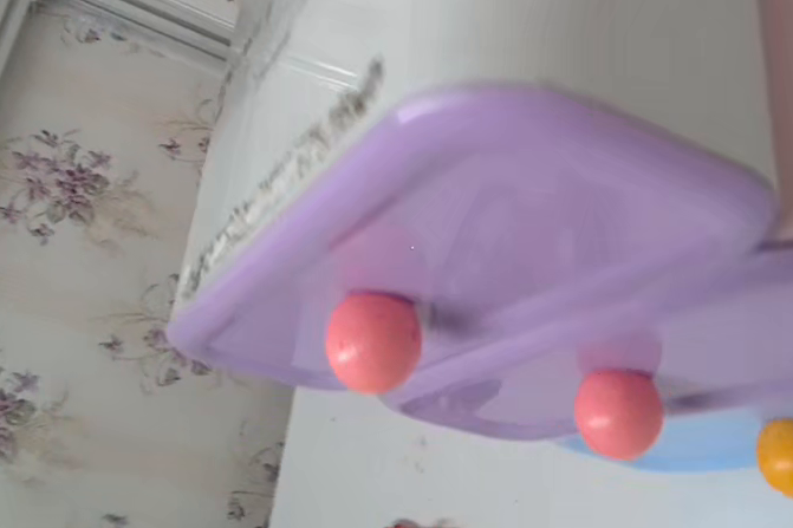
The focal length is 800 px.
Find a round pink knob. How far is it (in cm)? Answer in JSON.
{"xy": [378, 324], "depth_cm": 18.5}
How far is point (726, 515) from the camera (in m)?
0.312
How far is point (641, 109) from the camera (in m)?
0.120
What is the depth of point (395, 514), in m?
0.549
